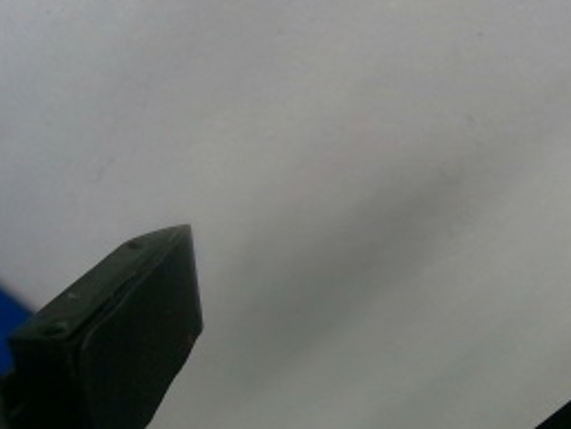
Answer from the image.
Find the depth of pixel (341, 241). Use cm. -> 15.3 centimetres or so.
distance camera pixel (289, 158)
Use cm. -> Estimated at 14.9 centimetres.
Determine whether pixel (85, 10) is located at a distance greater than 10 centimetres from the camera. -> yes
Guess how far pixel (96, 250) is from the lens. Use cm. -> Its depth is about 16.3 centimetres.
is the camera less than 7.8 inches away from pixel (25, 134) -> yes
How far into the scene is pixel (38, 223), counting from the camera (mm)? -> That's 163 millimetres.
